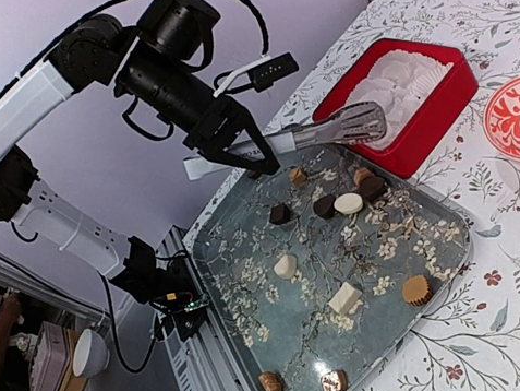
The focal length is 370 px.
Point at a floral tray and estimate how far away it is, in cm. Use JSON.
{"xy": [282, 327], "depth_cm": 46.6}
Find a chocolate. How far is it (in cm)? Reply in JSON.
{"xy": [324, 206], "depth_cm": 48.6}
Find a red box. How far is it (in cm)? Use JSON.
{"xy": [401, 158], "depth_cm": 41.7}
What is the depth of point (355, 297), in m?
0.408
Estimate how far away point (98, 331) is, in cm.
83.5
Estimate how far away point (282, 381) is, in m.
0.427
